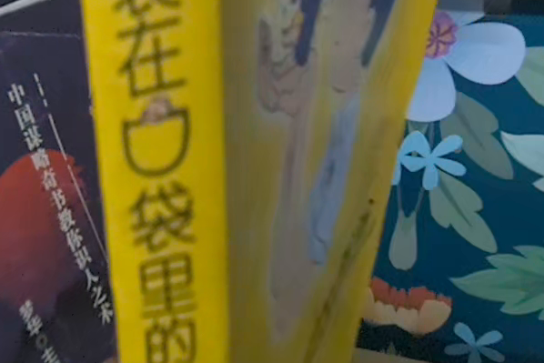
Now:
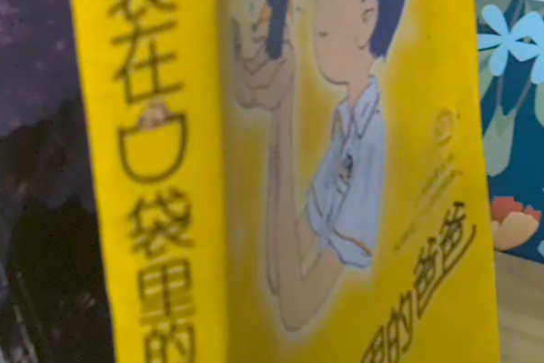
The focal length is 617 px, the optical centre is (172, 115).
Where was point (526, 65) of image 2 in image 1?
[417, 175]
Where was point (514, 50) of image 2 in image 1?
[405, 162]
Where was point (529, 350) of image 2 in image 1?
out of view
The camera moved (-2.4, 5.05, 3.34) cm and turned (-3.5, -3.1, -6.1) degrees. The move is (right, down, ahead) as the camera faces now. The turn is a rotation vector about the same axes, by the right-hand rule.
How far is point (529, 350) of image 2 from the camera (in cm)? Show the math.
In image 1: out of view, so can't triangulate
Depth by eye ≈ 23.0 cm
